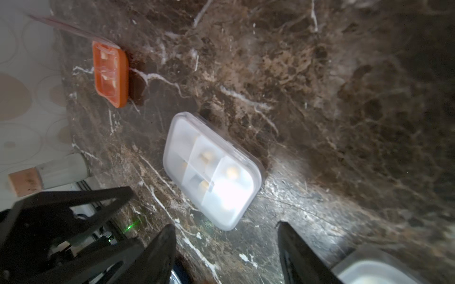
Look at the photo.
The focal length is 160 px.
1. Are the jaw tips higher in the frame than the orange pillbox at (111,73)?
No
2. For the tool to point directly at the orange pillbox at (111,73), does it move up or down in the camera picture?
Up
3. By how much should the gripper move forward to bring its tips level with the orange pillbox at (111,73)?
~6.0 in
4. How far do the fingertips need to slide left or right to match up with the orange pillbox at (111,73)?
Left 5.9 in
